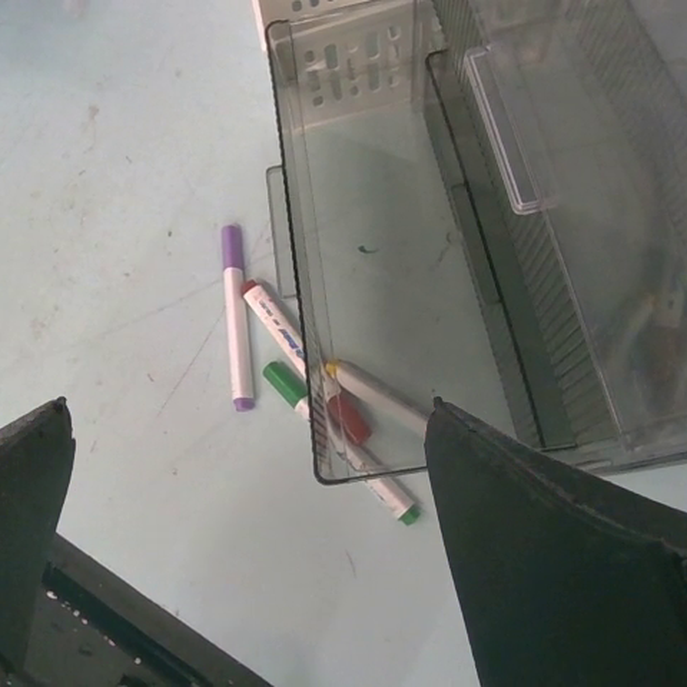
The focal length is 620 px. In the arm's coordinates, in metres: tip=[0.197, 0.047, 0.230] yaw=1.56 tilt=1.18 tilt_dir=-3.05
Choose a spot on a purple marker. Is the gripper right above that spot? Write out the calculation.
Purple marker: at (229, 235)
Spot straight below the gripper: (337, 475)
Gap right in the picture ≈ -0.065 m
Gap up in the picture ≈ 0.156 m
Picture right, in the arm's axes = (cos(yaw), sin(yaw)) = (cos(1.56), sin(1.56)) = (0.011, 1.000)
Picture up, in the arm's axes = (-sin(yaw), cos(yaw)) = (-1.000, 0.011)
Move = gap right × picture right + gap up × picture up = -0.065 × (0.011, 1.000) + 0.156 × (-1.000, 0.011) = (-0.157, -0.063) m
New position = tip + move = (0.197, 0.047) + (-0.157, -0.063) = (0.040, -0.016) m
Distance to move = √((-0.157)² + (-0.063)²) = 0.169 m
Lined up (within 0.02 m)? 0.169 ≥ 0.02, so no
